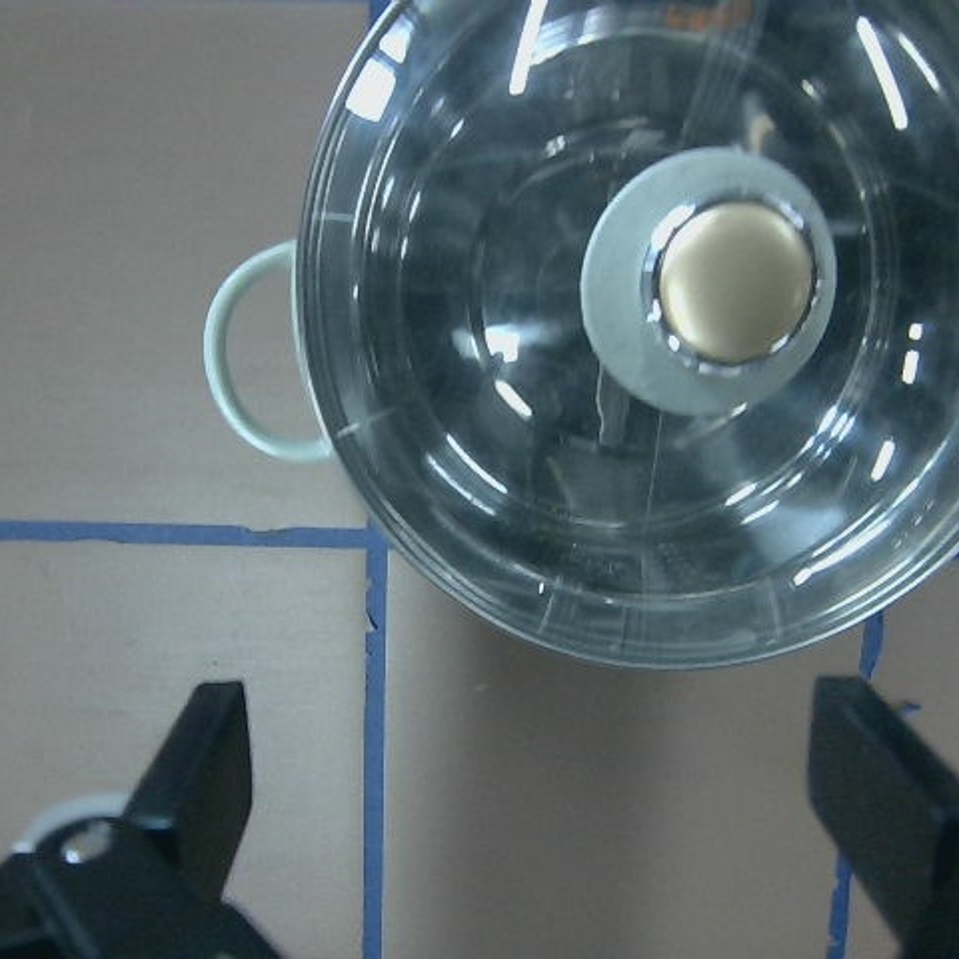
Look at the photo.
in my own camera frame should I move up or down so I'm pointing straight at the lid
Options: down | up
up
How far does the arm still need to advance before the fingertips are even with the lid?
Options: 0.5 inches | 3.4 inches | 1.0 inches | 1.9 inches
3.4 inches
How far must I translate sideways so my jaws align with the lid?
Options: left by 1.7 inches | right by 1.7 inches
right by 1.7 inches
